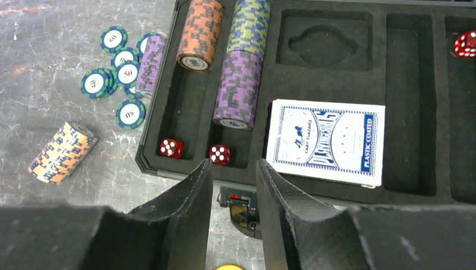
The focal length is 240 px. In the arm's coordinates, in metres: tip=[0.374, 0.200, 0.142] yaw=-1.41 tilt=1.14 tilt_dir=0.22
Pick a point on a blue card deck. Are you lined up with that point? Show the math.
Blue card deck: pixel (325, 140)
Spot straight below the gripper: (244, 173)
Error right in the picture: about 0.070 m
Error up in the picture: about 0.025 m
Picture right, in the arm's axes = (cos(yaw), sin(yaw)) = (cos(-1.41), sin(-1.41)) = (0.160, -0.987)
Picture up, in the arm's axes = (-sin(yaw), cos(yaw)) = (0.987, 0.160)
Move = error right * picture right + error up * picture up = 0.070 * (0.160, -0.987) + 0.025 * (0.987, 0.160) = (0.036, -0.065) m
Target = tip + move = (0.374, 0.200) + (0.036, -0.065) = (0.410, 0.135) m
Length of the move = sqrt(0.036^2 + (-0.065)^2) = 0.074 m
Lined up (within 0.02 m)? 0.074 >= 0.02, so no
